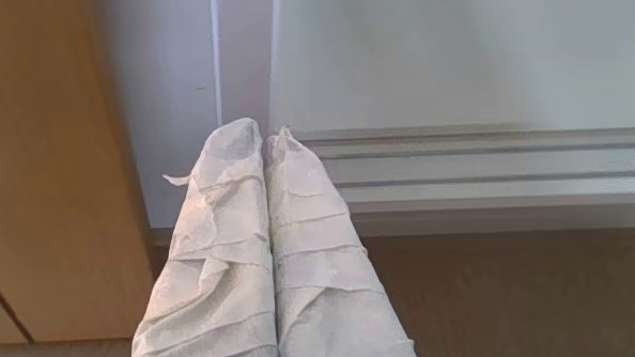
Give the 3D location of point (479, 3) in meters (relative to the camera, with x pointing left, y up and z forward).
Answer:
(-0.229, 0.256, 1.073)

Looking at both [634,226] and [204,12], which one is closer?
[204,12]

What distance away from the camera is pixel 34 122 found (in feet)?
1.434

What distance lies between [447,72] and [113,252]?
0.563 metres

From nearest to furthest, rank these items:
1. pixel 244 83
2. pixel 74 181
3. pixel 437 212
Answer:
1. pixel 74 181
2. pixel 244 83
3. pixel 437 212

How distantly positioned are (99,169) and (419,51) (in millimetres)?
614

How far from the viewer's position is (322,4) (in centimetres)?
104.2

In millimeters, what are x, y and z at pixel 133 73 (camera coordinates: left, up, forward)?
(159, 91, 580)

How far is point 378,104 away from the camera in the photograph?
37.21 inches

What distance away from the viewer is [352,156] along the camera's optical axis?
2.937ft

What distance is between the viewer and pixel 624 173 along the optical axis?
2.976 feet

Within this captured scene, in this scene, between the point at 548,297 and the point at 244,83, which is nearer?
the point at 244,83

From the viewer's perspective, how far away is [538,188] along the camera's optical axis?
2.941 ft

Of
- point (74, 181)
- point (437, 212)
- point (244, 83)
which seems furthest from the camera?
point (437, 212)

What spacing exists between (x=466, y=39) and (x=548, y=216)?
27.3cm

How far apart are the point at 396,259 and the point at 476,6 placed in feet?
1.335

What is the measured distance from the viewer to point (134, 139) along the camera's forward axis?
659mm

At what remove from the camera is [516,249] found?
3.076 ft

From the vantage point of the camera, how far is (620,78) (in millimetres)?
1004

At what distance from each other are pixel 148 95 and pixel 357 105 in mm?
387

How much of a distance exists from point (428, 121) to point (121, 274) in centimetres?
46.8

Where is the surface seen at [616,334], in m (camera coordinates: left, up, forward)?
(-0.342, -0.183, 0.888)

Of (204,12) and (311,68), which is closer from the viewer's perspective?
(204,12)
